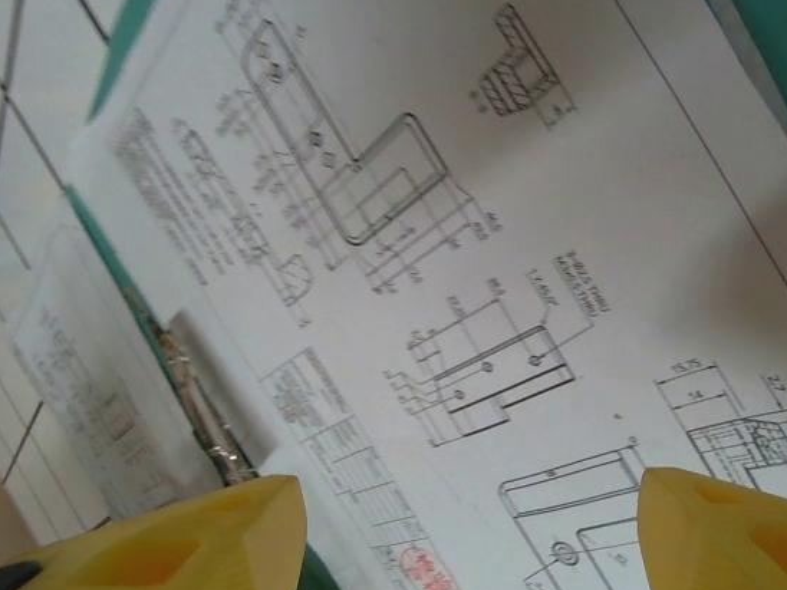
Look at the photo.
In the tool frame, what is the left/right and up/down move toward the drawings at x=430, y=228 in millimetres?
9 left, then 22 up
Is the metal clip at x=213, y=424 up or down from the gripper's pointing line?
down
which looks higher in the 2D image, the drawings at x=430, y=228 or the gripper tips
the drawings at x=430, y=228
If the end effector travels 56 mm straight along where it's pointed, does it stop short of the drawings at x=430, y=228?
yes
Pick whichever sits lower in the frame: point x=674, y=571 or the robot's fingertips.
point x=674, y=571
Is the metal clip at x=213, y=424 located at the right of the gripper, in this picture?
no
